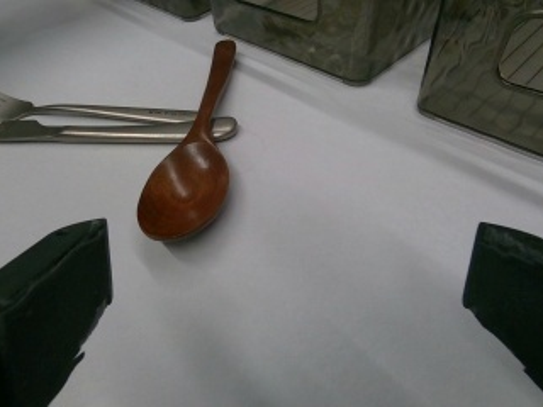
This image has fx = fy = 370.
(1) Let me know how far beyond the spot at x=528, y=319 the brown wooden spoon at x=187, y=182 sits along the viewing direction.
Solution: 99 millimetres
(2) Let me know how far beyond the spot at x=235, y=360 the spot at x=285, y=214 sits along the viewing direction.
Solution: 41 millimetres
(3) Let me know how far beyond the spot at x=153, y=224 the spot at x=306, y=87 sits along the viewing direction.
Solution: 80 millimetres
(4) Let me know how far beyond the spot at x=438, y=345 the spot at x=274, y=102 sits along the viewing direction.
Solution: 102 millimetres
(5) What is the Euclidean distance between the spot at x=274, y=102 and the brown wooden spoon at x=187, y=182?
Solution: 87 millimetres
